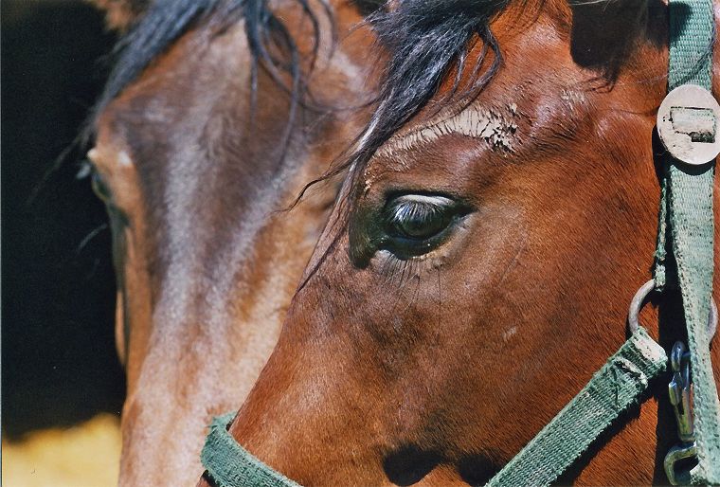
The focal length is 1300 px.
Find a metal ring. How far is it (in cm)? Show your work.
Pixel: (641, 299)
Edge pixels: (630, 304), (716, 319)
Size in the image = √((716 − 630)² + (319 − 304)²) = 87 px
True size ≈ 5.3 cm
Depth = focal length × true size ÷ size in the image = 1300 × 5.3 ÷ 87 = 79.2 cm
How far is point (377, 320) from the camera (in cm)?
81.9
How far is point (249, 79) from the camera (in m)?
1.142
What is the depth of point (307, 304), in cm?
84.9
